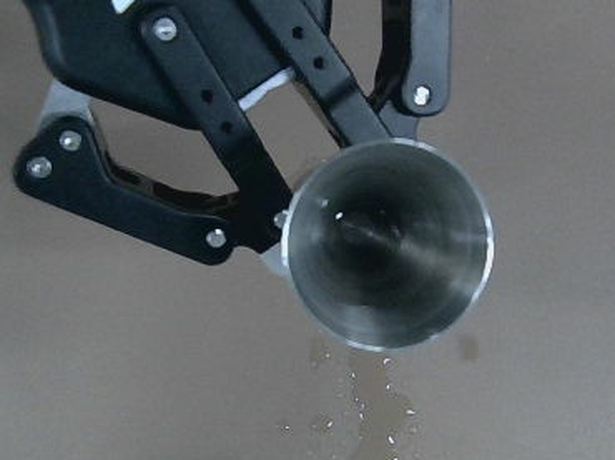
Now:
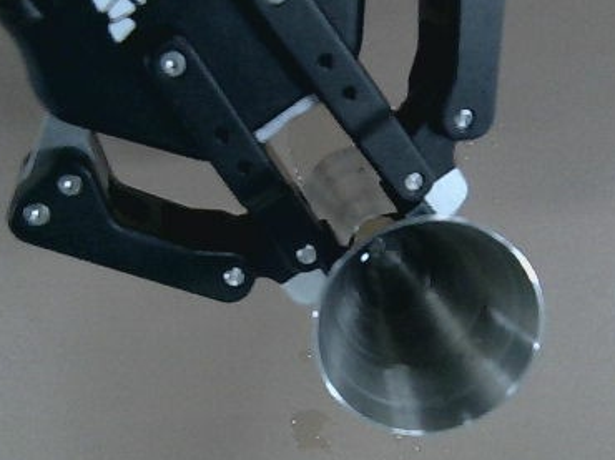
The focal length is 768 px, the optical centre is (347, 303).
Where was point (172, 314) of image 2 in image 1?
[152, 383]
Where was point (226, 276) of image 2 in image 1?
moved
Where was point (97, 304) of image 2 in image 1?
[79, 372]
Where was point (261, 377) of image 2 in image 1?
[239, 447]
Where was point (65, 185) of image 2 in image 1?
moved
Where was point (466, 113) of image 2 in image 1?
moved
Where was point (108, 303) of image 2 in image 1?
[91, 371]
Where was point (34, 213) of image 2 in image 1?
moved
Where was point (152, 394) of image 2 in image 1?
out of view
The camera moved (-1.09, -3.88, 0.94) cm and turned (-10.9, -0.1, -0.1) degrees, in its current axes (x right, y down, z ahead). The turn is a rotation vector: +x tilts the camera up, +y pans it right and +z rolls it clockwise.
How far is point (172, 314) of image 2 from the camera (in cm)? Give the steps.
In image 1: (152, 383)
Lens distortion: small
Corrected for the turn = (152, 383) rotated by (10.9, 0.1, 0.1) degrees = (154, 236)
Disparity in y = 236 - 314 = -78 px
Pixels from centre = 236 - 303 = -67 px
Depth = (focal length × move down - pixels from centre × move ahead) / disparity = (768 × (-3.88) - (-67) × 0.94) / (-78) = (-2979.84 - (-62.98)) / (-78) = -2916.86 / (-78) = 37.4 cm
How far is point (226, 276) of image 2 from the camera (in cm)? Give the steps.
In image 1: it moved, so can't triangulate
Depth ≈ 18.3 cm
